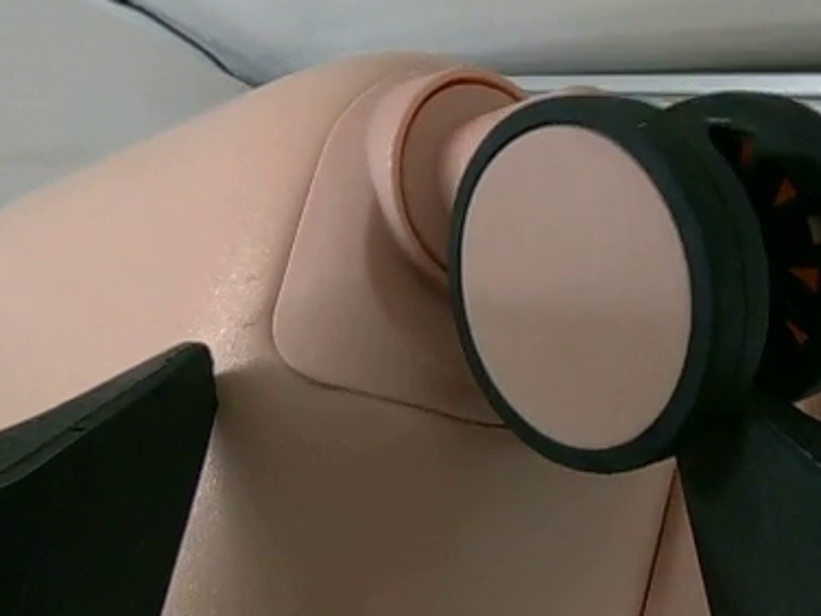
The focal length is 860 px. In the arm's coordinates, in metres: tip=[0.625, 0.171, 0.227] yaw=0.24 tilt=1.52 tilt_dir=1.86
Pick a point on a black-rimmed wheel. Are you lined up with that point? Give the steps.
Black-rimmed wheel: at (608, 282)
Spot straight below the gripper: (647, 459)
Gap right in the image ≈ 0.045 m (measured in the arm's xy plane; from this camera angle, the point appears left of the landing spot)
Gap up in the image ≈ -0.010 m (measured in the arm's xy plane; from this camera angle, the point appears above the landing spot)
Image right, in the arm's axes = (cos(yaw), sin(yaw)) = (cos(0.24), sin(0.24)) = (0.971, 0.238)
Image up, in the arm's axes = (-sin(yaw), cos(yaw)) = (-0.238, 0.971)
Move = gap right × image right + gap up × image up = 0.045 × (0.971, 0.238) + (-0.010) × (-0.238, 0.971) = (0.046, 0.001) m
New position = tip + move = (0.625, 0.171) + (0.046, 0.001) = (0.671, 0.172) m
Length of the move = √(0.046² + 0.001²) = 0.046 m
Lined up (within 0.02 m)? 0.046 ≥ 0.02, so no
